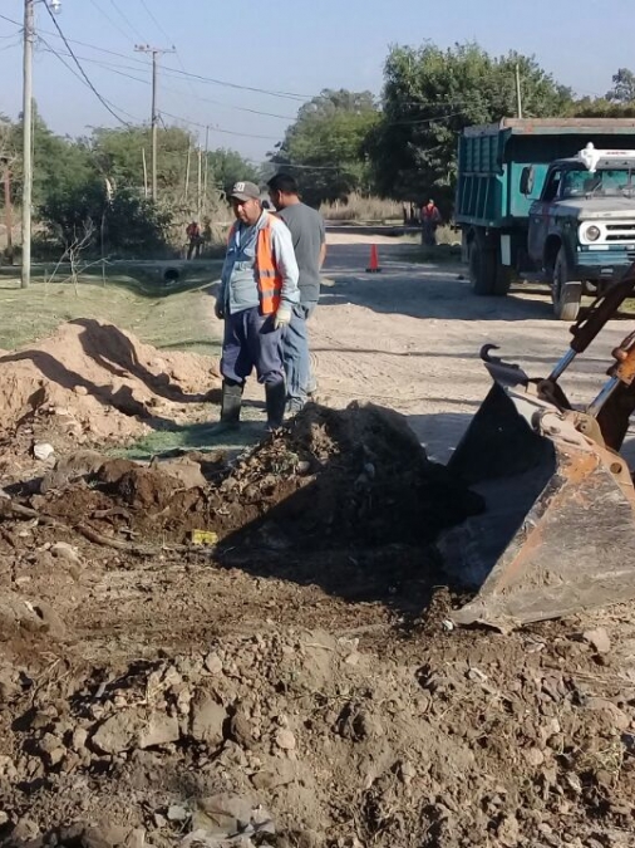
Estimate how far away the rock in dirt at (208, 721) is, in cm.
421.5
